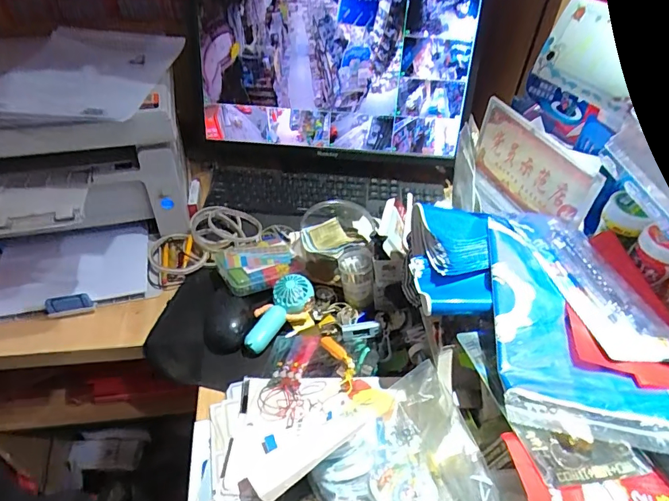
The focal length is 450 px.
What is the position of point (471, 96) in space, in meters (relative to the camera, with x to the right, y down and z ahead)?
(0.237, -0.267, 0.784)

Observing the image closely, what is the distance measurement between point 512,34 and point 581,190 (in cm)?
31.0

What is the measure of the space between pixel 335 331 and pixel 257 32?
497 millimetres

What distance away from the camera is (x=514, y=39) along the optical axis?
2.313 ft

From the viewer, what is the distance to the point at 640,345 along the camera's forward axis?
40.4 centimetres

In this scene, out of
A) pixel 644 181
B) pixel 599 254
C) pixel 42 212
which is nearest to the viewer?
pixel 644 181

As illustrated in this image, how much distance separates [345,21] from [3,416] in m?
0.856

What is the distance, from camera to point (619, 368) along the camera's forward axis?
382 mm

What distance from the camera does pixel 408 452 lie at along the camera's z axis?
15.95 inches

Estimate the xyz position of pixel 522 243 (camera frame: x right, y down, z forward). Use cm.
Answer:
(20.5, -0.7, 49.5)

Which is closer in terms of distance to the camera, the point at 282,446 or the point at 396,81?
the point at 282,446

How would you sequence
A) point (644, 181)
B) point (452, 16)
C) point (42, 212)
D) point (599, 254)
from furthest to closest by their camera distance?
1. point (452, 16)
2. point (42, 212)
3. point (599, 254)
4. point (644, 181)

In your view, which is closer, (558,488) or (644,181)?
(558,488)

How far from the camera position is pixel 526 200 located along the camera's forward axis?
0.613 m

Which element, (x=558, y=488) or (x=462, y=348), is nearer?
(x=558, y=488)

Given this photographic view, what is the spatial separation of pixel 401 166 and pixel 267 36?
1.059 ft

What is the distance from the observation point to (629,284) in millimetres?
477

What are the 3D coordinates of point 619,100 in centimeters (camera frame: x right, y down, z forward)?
(32.6, -17.2, 51.9)

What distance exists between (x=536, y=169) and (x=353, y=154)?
348mm

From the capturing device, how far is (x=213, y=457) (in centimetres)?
50.8

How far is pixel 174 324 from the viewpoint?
2.070 ft

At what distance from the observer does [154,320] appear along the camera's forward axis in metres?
0.641

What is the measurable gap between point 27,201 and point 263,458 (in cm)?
43.4
